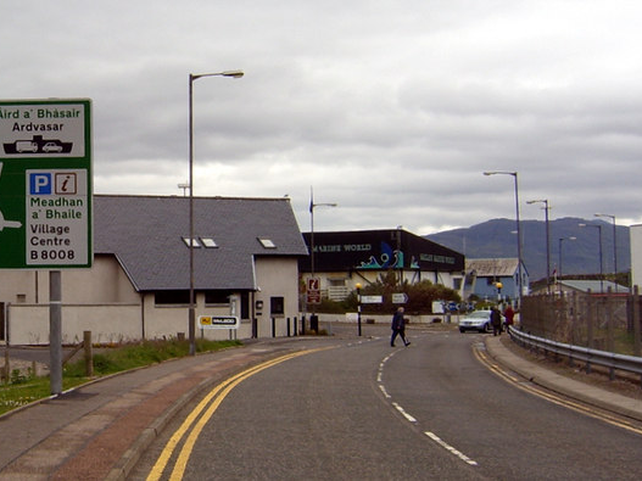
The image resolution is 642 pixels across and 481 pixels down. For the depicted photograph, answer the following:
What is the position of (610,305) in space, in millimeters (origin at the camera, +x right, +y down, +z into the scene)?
(7123, 1587, 23467)

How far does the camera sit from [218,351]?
36931 mm

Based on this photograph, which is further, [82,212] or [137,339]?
[137,339]

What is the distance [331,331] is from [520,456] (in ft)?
163

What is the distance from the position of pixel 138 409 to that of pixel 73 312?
34657 mm

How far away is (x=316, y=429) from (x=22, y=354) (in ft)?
94.6

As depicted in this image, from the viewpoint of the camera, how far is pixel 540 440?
1348 centimetres

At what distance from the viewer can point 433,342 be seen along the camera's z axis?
47.2 m

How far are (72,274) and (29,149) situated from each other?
120 ft

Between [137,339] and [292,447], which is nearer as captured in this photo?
[292,447]

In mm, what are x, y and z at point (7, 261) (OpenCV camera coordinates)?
(-5590, 370, 16735)

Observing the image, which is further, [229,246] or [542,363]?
[229,246]

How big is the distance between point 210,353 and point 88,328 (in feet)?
54.1

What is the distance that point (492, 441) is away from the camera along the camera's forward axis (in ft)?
43.7

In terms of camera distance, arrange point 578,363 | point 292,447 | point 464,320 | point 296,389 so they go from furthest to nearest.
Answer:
point 464,320 → point 578,363 → point 296,389 → point 292,447

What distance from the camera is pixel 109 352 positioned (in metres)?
28.3

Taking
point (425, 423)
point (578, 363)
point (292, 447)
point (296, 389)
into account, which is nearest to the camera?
point (292, 447)

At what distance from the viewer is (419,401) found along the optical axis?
18971 mm

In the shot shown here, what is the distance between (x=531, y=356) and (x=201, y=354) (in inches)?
460

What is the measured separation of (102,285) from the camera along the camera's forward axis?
2107 inches

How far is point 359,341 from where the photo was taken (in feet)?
165

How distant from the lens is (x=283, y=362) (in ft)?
104

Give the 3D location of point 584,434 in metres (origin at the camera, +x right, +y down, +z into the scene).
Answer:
(3.91, 2.88, 14.20)
